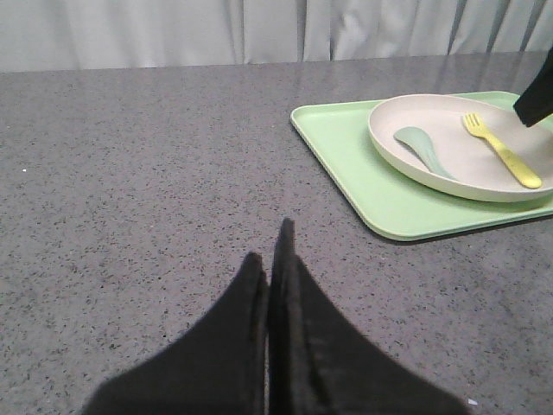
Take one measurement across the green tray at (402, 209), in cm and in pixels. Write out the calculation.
Physical size ~ 25.7 cm
Opposite edges: (290, 117), (485, 226)
Apparent size = sqrt((485 - 290)**2 + (226 - 117)**2) = 223 px
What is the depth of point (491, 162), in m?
0.496
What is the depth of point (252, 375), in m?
0.071
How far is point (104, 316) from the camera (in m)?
0.296
